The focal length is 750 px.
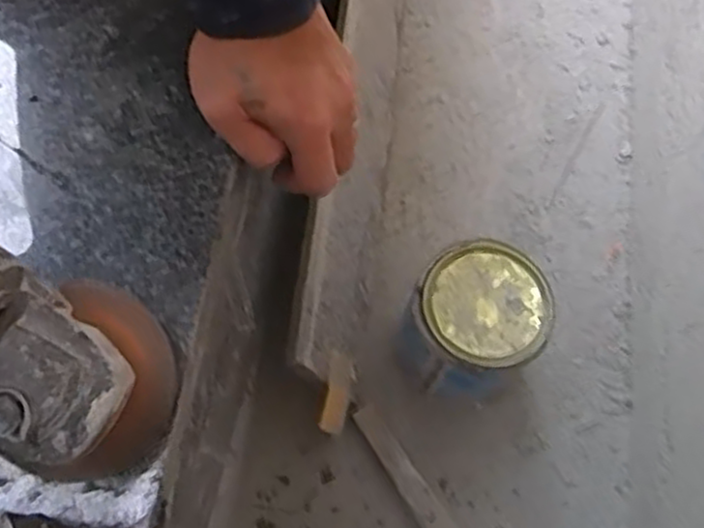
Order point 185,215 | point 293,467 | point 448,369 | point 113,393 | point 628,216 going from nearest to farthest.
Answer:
point 113,393 → point 185,215 → point 448,369 → point 293,467 → point 628,216

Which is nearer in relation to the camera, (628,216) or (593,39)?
(628,216)

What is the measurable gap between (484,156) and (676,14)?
0.21m

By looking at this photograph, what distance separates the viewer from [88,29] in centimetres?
41.9

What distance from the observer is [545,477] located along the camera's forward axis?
2.093ft

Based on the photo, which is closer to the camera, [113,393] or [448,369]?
[113,393]

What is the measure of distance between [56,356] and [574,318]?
1.702 ft

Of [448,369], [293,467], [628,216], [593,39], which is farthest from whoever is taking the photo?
[593,39]

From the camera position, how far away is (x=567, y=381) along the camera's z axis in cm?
66.9

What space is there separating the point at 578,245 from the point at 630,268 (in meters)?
0.05

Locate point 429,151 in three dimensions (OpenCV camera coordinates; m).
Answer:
(0.078, -0.113, 0.755)

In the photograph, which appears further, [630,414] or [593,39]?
[593,39]

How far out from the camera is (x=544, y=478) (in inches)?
25.11

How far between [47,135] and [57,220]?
0.05 metres

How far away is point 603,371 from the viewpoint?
672 millimetres

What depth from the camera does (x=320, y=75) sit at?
388 mm

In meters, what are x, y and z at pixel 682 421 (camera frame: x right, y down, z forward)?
(0.243, 0.116, 0.555)

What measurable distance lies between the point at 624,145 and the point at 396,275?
279 mm

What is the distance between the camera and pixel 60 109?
1.313 ft

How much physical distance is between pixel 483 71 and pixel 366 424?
1.298 ft

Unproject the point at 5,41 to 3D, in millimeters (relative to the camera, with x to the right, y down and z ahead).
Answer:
(-189, -122, 412)

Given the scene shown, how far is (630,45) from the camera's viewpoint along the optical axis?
80.2 cm

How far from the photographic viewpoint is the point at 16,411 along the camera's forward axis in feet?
0.89
